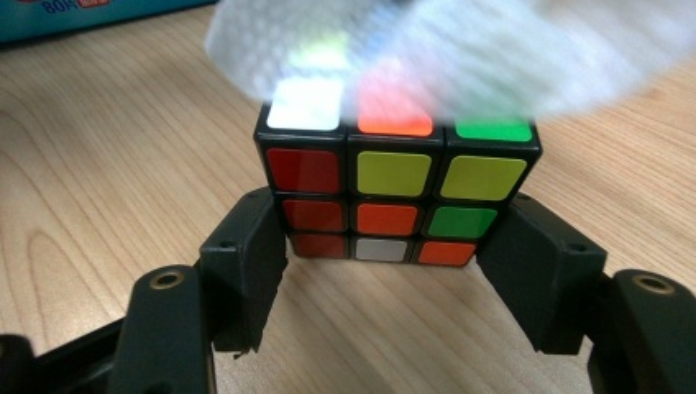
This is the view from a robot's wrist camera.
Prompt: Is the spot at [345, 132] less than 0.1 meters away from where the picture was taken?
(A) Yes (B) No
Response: (A)

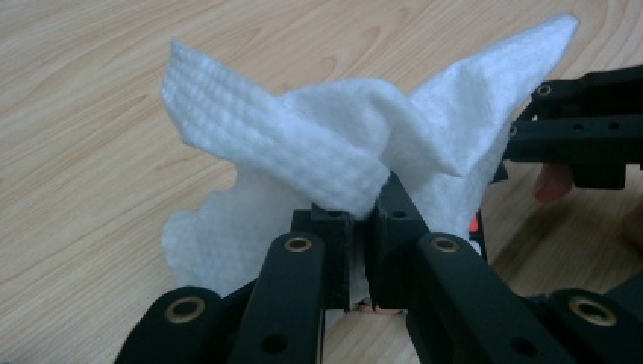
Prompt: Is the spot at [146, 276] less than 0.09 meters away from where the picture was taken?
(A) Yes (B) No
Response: (B)

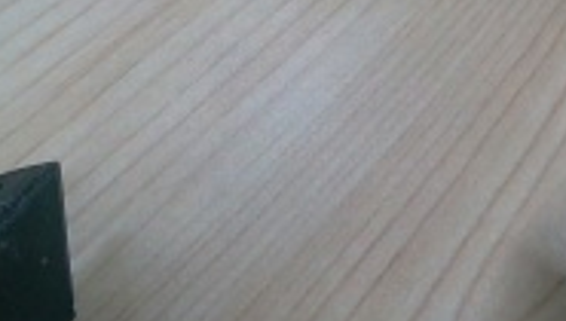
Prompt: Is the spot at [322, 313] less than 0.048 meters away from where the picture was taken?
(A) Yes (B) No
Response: (B)

